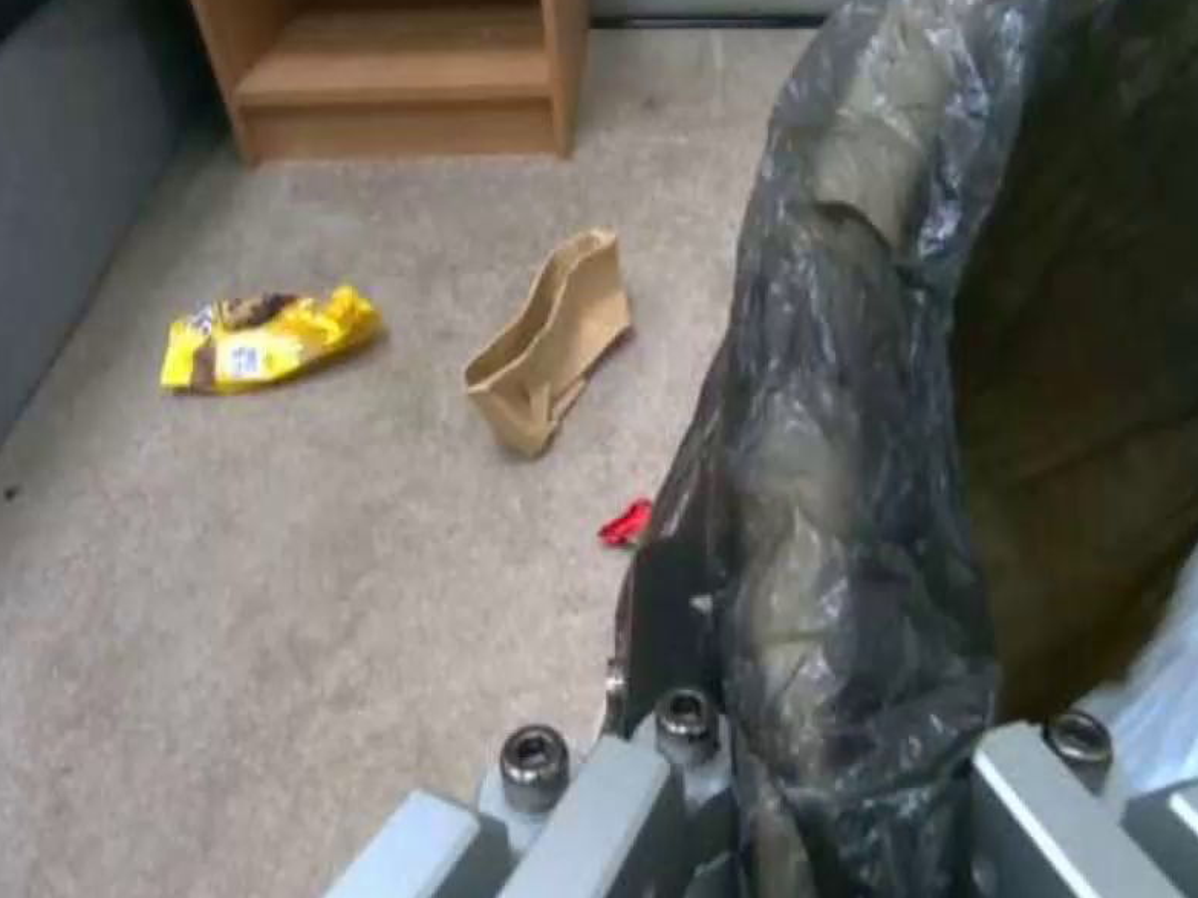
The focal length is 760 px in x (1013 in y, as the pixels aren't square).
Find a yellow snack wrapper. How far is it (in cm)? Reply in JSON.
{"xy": [236, 344], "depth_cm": 66.1}
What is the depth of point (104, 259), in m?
0.766
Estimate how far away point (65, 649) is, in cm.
52.0
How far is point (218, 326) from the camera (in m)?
0.669
